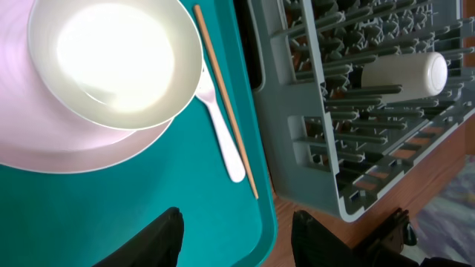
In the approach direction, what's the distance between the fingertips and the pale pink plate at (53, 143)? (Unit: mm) About 103 mm.
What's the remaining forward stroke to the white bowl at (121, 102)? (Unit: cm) About 14.1 cm.
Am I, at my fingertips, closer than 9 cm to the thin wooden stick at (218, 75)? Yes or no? No.
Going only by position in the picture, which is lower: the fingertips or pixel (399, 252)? Pixel (399, 252).
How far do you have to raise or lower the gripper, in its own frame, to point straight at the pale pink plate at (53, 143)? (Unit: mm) Down by 22 mm.
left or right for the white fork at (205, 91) Left.
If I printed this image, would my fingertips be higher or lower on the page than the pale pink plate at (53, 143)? Lower.
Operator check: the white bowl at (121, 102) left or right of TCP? Left.
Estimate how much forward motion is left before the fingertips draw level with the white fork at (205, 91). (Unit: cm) About 18.5 cm.
